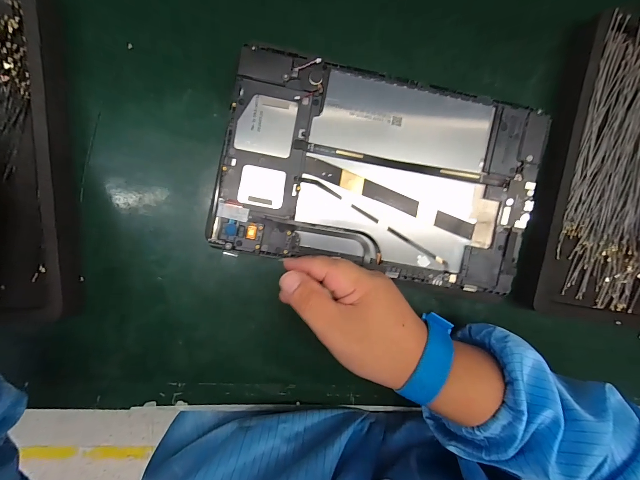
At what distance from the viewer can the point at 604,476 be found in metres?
0.16

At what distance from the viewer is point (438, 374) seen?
0.18 metres

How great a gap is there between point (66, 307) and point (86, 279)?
0.080ft

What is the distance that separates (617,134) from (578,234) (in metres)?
0.09

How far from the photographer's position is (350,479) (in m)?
0.19

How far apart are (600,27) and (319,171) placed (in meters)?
0.25

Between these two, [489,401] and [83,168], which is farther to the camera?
[83,168]

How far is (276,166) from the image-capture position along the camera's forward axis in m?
0.22

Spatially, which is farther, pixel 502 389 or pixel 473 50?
pixel 473 50

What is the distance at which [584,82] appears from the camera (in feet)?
0.77

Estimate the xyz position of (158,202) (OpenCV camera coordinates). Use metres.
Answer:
(-0.132, -0.031, 0.244)

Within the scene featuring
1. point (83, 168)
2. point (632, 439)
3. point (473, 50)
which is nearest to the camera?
point (632, 439)

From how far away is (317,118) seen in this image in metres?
0.22

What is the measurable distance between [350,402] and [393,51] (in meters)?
0.48

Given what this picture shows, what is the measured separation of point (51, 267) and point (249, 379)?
0.18 metres

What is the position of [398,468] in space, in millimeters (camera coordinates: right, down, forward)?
(53, 155, 203)

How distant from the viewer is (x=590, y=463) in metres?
0.16

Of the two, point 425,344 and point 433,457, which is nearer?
point 425,344

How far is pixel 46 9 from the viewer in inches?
8.17

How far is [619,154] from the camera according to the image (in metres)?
0.24

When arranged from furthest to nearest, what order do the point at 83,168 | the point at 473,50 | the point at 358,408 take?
the point at 473,50
the point at 358,408
the point at 83,168

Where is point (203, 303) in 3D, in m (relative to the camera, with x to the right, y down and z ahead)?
(-0.099, 0.054, 0.255)

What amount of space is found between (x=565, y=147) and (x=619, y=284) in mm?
131
